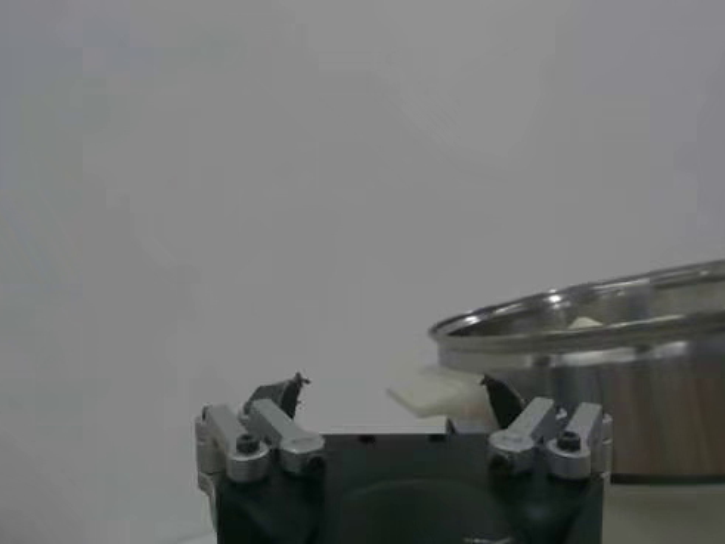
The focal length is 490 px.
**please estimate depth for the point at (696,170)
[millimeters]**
roughly 758 mm

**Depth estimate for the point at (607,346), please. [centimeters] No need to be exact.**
roughly 21 cm

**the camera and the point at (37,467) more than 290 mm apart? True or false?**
true

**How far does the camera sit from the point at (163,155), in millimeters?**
roughly 610 mm

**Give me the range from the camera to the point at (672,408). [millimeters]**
roughly 200 mm

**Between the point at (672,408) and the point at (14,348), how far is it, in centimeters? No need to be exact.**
roughly 66 cm

